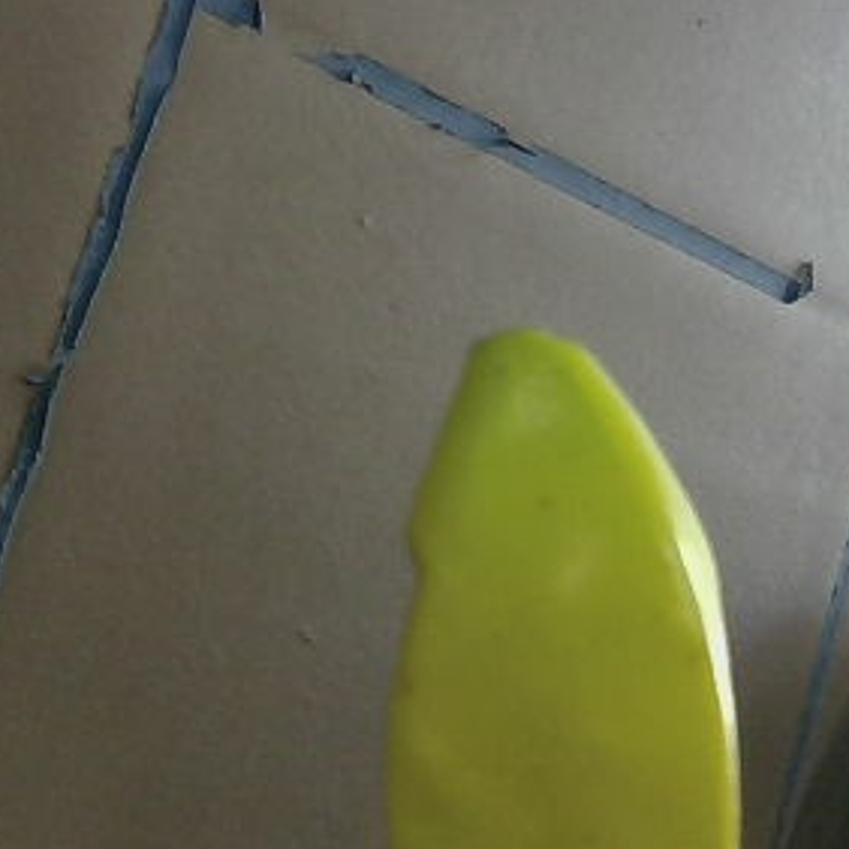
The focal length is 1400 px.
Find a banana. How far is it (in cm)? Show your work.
Location: (564, 793)
Edges: (407, 641), (724, 641)
Apparent size = 724 - 407 = 317 px
Physical size ≈ 3.4 cm
Distance = focal length · physical size / apparent size = 1400 · 3.4 / 317 = 15.0 cm
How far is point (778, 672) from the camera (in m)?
0.592
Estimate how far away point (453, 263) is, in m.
0.447
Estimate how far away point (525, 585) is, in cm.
14.8
